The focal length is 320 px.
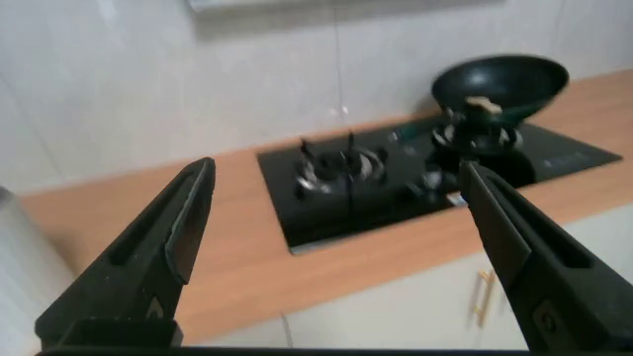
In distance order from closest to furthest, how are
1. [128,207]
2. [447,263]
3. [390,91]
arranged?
[447,263] < [128,207] < [390,91]

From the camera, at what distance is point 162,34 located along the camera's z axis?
0.733 metres

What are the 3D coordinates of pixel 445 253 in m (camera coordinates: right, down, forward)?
(0.204, 0.121, 0.506)

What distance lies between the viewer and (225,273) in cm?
49.5

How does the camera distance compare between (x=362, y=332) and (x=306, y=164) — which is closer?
(x=362, y=332)

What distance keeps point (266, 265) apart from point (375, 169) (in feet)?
1.099

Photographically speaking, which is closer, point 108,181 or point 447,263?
point 447,263

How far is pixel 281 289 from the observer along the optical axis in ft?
1.519

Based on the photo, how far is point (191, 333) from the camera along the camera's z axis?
40.9 cm

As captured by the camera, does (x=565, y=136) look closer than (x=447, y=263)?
No

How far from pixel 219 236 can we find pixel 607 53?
1.378 m

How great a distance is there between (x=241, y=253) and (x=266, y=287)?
0.088 m

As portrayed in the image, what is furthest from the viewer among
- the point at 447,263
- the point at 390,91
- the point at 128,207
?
the point at 390,91

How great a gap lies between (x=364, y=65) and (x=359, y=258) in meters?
0.605

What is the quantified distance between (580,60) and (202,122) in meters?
1.242

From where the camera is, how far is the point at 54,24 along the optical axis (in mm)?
673

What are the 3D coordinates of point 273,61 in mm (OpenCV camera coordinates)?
(-111, -298, 832)

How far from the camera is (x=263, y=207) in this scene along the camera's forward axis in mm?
639

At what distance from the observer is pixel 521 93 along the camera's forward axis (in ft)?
2.547

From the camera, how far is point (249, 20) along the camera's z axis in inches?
30.28

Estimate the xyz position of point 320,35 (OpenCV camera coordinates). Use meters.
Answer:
(0.012, -0.369, 0.834)

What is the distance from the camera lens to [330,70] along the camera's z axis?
34.96 inches

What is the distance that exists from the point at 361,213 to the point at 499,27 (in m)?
0.794
